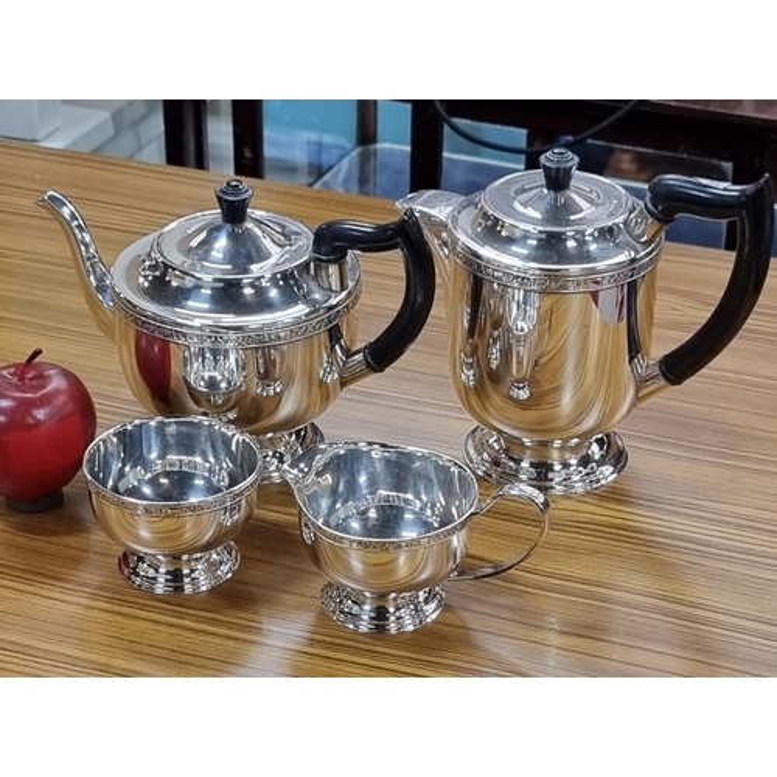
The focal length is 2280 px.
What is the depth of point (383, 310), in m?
1.780
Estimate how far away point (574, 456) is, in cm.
156.8
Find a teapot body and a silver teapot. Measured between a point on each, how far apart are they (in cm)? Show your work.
Teapot body: at (240, 376), depth ≈ 150.2 cm
Silver teapot: at (247, 314), depth ≈ 148.3 cm
Gap in the image plane ≈ 4.1 cm
Depth gap = 150.2 − 148.3 = 1.9 cm
Distance = √(gap in the image plane² + depth gap²) = √(4.1² + 1.9²) = 4.5 cm
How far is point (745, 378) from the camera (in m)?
1.692
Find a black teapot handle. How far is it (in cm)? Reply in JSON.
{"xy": [743, 266], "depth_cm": 147.4}
